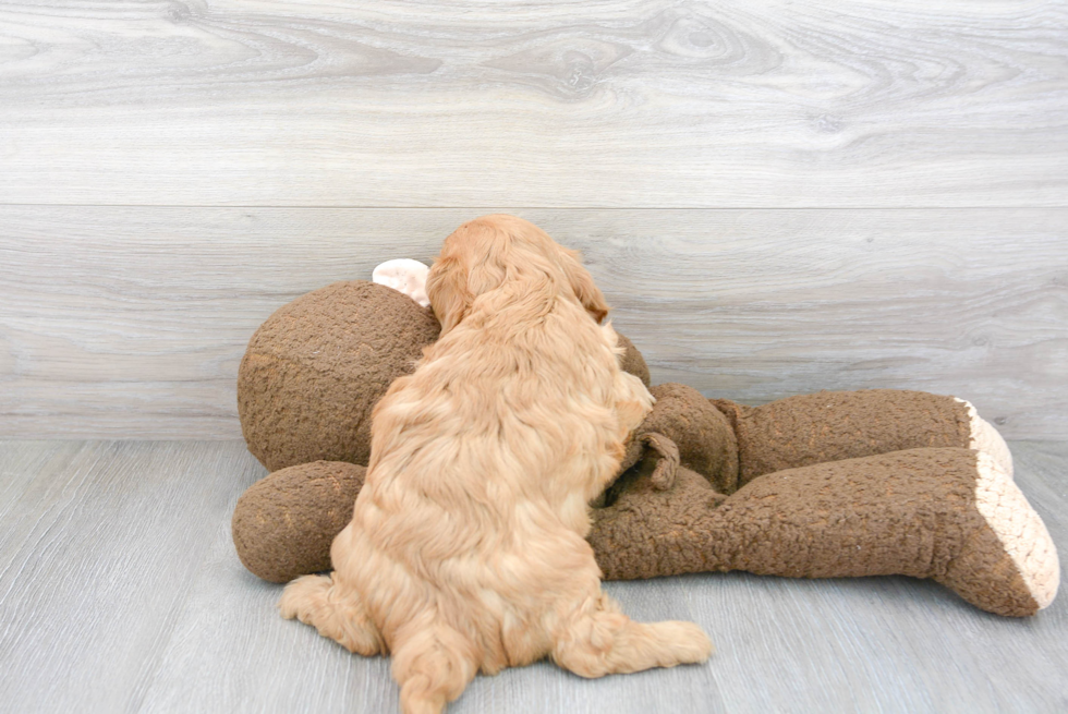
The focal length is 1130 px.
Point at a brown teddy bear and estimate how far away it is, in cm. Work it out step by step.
Location: (670, 467)
Edges: (239, 408), (1043, 525)
Apparent span = √((1043 - 239)² + (525 - 408)²) = 812 px
True span ≈ 62.0 cm
Distance = focal length · true span / apparent span = 1130 · 62.0 / 812 = 86.3 cm
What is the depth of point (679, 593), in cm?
84.5
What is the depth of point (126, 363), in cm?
106.7
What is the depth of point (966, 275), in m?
1.035
